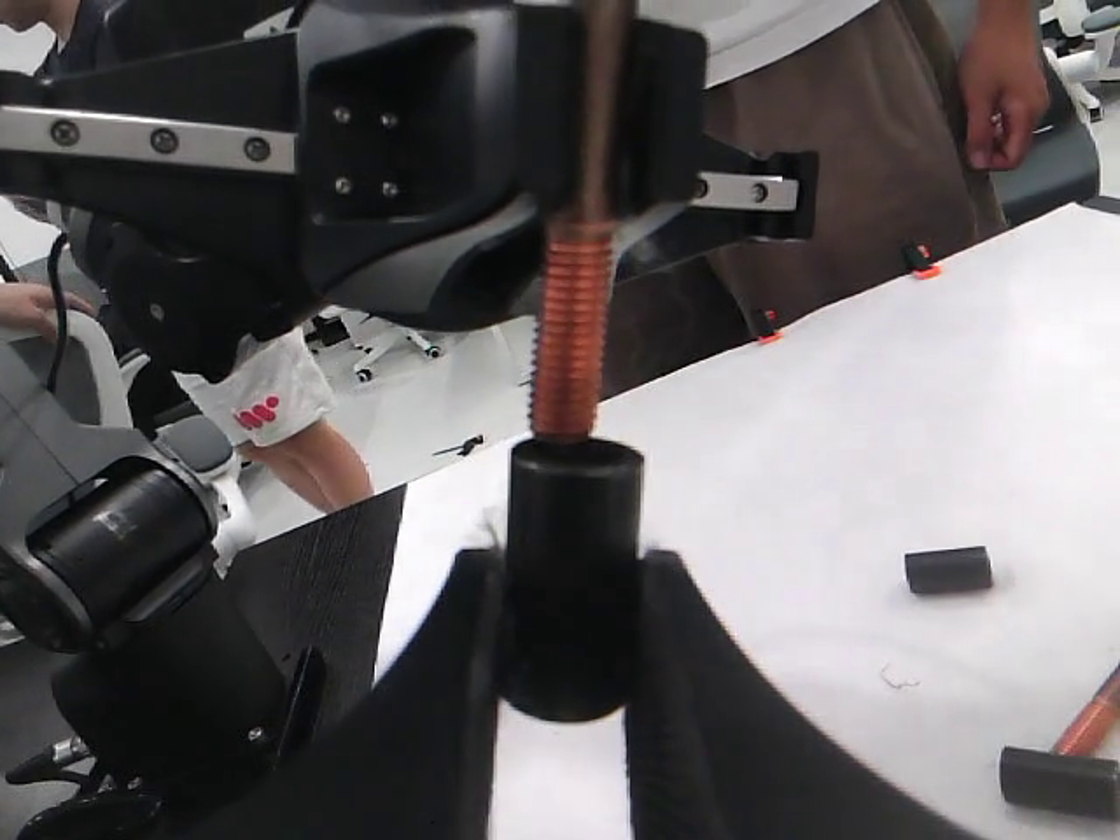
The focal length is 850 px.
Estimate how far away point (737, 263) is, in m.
0.749
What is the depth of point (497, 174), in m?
0.102
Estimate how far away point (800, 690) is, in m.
0.362
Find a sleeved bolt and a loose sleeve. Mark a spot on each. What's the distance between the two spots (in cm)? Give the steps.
Sleeved bolt: pixel (1068, 765), depth ≈ 27.0 cm
Loose sleeve: pixel (949, 571), depth ≈ 37.0 cm
Gap in the image plane ≈ 4.0 cm
Depth gap = 37.0 − 27.0 = 10.0 cm
Distance = √(gap in the image plane² + depth gap²) = √(4.0² + 10.0²) = 10.8 cm
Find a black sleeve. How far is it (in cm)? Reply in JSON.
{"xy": [571, 564], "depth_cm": 10.3}
